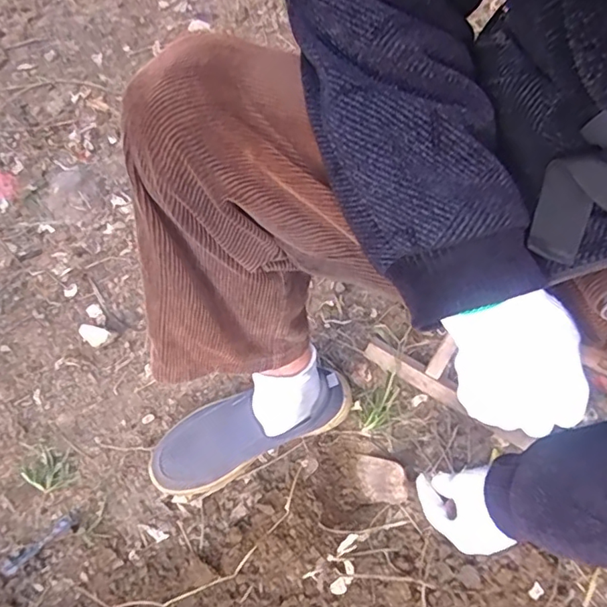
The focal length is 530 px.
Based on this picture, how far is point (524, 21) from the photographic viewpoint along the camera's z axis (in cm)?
30.7

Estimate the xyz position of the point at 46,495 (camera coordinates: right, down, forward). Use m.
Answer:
(-0.344, 0.257, 0.715)

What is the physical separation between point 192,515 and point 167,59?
574mm

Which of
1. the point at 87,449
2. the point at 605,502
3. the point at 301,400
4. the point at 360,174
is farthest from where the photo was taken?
the point at 87,449

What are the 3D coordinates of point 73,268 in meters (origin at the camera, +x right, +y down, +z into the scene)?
(-0.363, -0.055, 0.841)

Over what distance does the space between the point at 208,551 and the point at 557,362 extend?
511 mm

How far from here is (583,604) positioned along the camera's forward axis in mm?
675

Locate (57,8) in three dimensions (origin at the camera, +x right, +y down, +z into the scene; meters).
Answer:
(-0.468, -0.561, 1.014)

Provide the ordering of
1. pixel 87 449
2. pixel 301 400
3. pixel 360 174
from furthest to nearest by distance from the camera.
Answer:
pixel 87 449, pixel 301 400, pixel 360 174

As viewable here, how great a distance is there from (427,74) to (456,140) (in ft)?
0.15

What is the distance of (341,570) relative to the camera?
2.218 ft

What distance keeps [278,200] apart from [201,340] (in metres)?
0.19

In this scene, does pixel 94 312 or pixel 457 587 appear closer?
pixel 457 587

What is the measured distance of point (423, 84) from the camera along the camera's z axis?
1.127 feet

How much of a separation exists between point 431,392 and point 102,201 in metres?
0.61

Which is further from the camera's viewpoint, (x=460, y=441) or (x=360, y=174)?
(x=460, y=441)

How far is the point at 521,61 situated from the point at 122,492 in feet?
2.22

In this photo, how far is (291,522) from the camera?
69.4cm

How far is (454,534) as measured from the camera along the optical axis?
57.8 cm

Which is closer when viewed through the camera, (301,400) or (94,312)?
(301,400)

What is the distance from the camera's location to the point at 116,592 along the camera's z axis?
670 millimetres

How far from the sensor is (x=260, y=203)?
0.37 meters

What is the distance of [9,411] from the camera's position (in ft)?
2.48
